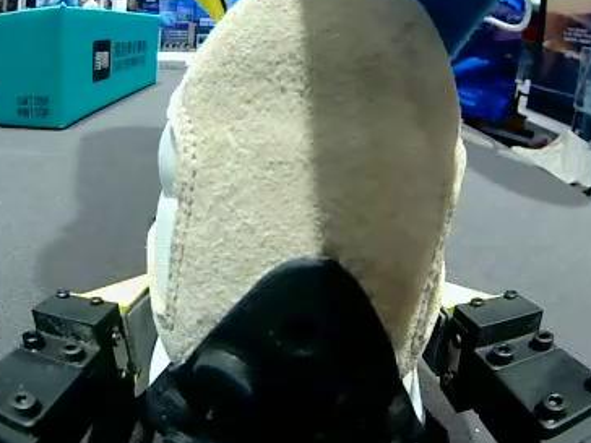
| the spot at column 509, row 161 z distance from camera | 15.1 inches |
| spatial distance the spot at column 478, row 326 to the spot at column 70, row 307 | 3.9 inches |
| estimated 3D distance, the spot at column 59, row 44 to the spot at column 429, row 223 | 15.4 inches |
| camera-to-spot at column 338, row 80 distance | 2.0 inches |
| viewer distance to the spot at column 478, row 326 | 2.8 inches |
